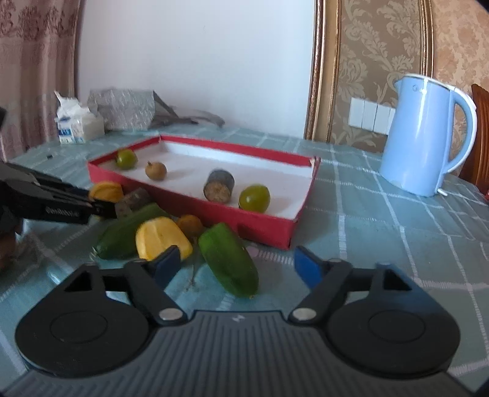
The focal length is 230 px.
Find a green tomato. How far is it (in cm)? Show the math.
Pixel: (255, 197)
Opposite edges: (240, 195), (269, 200)
Size in pixels = sqrt((269 - 240)^2 + (200 - 195)^2) = 29 px
Real size: about 3.3 cm
Distance = focal length * real size / size in pixels = 230 * 3.3 / 29 = 26.2 cm
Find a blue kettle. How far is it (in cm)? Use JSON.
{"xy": [415, 164], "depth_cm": 33.8}
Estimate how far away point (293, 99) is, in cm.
72.9
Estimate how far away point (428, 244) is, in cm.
21.3
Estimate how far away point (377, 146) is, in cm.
61.8
